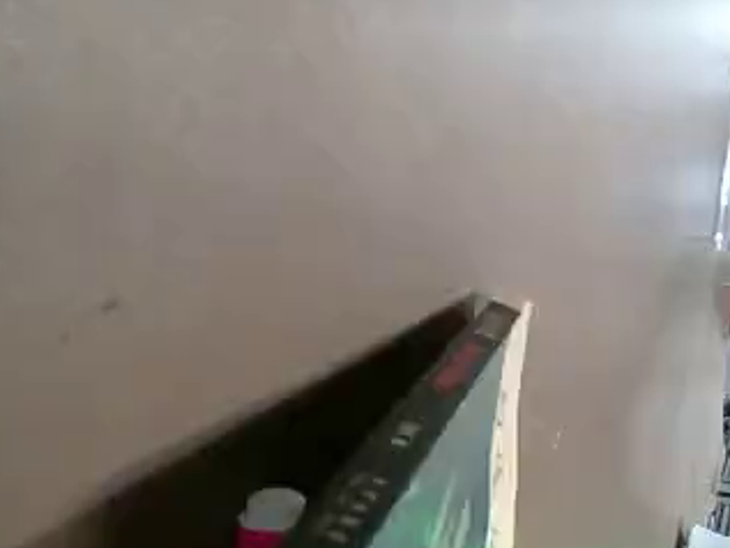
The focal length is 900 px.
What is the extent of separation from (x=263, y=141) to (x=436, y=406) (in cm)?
6.4

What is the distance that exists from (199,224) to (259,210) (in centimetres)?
2.0

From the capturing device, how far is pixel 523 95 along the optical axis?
1.121 feet

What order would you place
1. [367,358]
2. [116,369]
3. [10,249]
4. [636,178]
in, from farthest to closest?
[636,178] > [367,358] > [116,369] > [10,249]

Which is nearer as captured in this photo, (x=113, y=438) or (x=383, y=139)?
(x=113, y=438)

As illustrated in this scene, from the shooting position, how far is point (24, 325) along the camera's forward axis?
0.128 metres

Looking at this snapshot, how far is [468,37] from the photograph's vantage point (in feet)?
0.927

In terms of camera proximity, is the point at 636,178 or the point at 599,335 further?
the point at 636,178

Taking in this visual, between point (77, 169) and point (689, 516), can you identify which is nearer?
point (77, 169)

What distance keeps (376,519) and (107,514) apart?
4.7 centimetres

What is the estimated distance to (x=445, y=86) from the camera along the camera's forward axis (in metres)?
0.267

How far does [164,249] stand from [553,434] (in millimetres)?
313

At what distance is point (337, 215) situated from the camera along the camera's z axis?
0.211 m

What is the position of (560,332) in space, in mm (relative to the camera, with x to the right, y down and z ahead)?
(93, 28, 423)

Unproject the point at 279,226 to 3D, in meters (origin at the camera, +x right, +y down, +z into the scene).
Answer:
(-0.018, -0.010, 0.188)

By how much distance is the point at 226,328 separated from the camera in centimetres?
17.2

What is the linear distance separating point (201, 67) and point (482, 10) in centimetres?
15.4

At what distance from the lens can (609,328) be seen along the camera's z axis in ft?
1.754

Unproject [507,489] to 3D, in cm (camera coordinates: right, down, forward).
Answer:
(4.9, 7.4, 30.2)

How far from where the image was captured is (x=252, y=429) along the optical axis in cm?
18.3

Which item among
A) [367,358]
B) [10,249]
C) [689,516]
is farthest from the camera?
[689,516]

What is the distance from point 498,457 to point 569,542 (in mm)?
240

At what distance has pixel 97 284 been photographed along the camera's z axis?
5.54 inches
